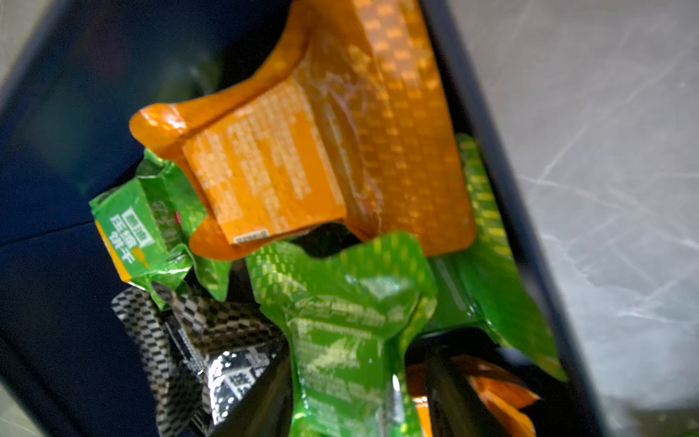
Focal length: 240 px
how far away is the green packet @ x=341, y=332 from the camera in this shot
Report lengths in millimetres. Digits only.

74

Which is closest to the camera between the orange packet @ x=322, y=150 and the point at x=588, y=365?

orange packet @ x=322, y=150

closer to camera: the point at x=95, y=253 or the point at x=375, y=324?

point at x=375, y=324

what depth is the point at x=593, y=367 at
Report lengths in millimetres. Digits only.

98

